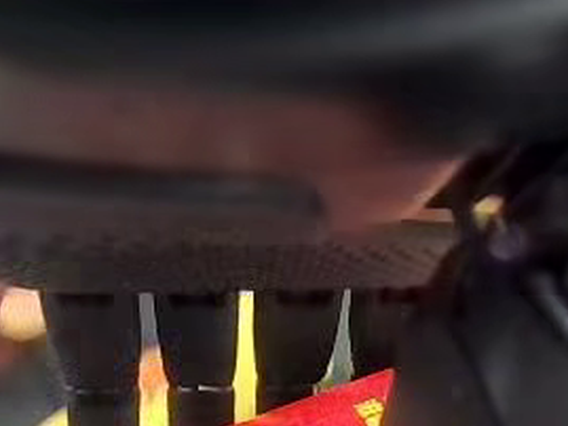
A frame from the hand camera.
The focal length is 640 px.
(1) Distance of point <389, 283> from the lens?
Solution: Around 84 millimetres.
(2) Which has the lower depth value, point <307, 47> or point <210, 321>?
Solution: Point <307, 47> is the nearer one.
(3) Let me know the depth of point <51, 222>.
Solution: Close to 63 millimetres.
(4) Please report the distance between the lens and point <366, 68>.
Solution: Depth: 51 millimetres.
(5) How far back from the lens is point <556, 349>?
Solution: Approximately 53 millimetres.
(6) Say the depth of point <429, 378>.
Solution: I'd estimate 63 millimetres.
